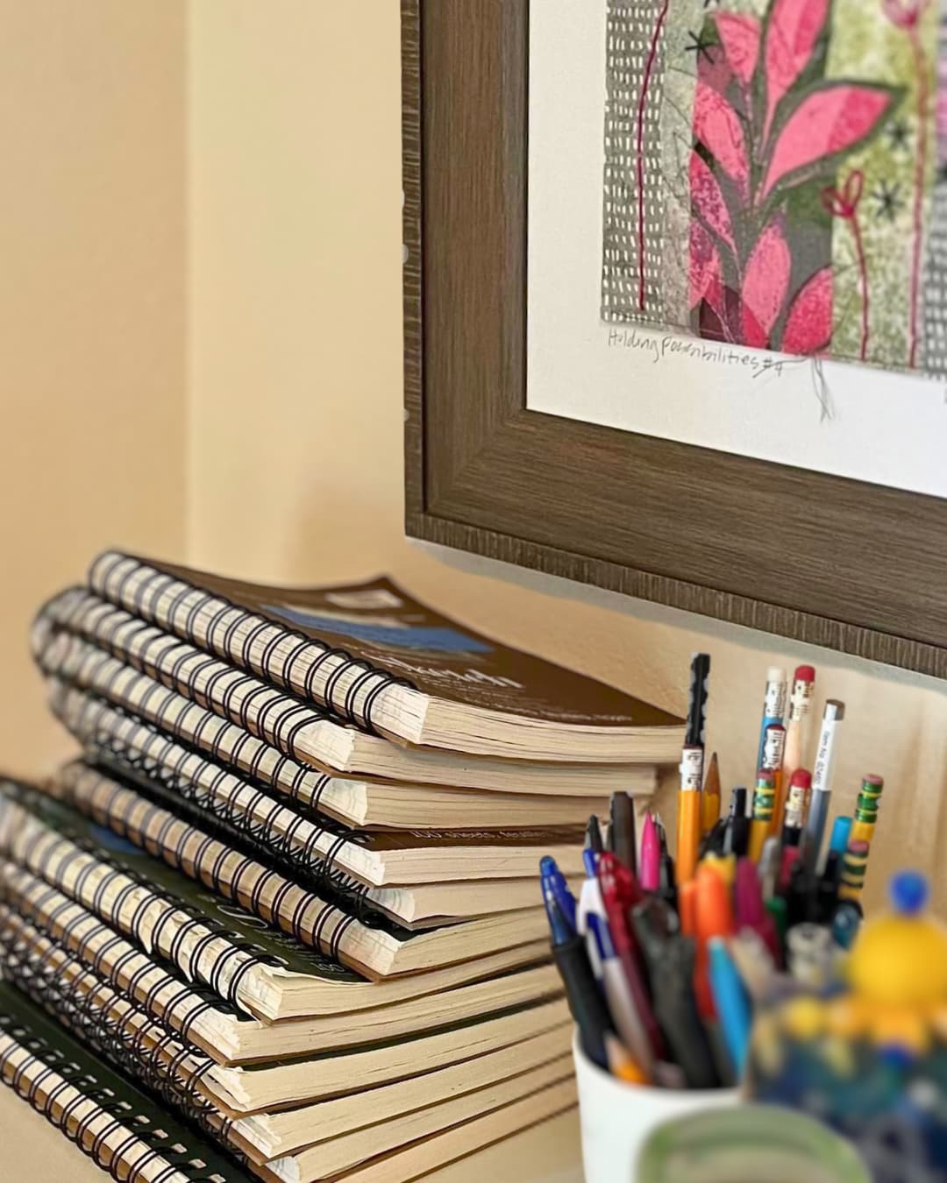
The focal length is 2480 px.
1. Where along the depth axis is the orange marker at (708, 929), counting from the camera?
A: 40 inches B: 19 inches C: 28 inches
C
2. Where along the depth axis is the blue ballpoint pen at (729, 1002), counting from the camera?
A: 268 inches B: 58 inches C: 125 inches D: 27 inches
D
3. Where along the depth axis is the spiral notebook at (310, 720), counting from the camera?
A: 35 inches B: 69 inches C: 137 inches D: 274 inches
A
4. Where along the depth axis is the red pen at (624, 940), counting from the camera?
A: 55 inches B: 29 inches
B
